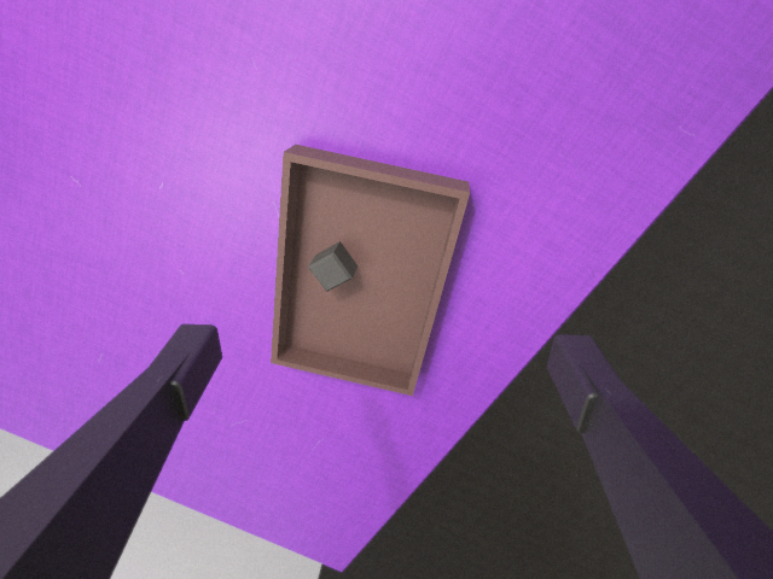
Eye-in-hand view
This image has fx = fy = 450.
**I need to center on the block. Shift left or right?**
left

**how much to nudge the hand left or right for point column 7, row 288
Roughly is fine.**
left by 263 millimetres

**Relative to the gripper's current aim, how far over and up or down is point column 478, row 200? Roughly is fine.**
right by 47 millimetres, up by 4 millimetres

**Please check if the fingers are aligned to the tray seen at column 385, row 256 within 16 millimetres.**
no

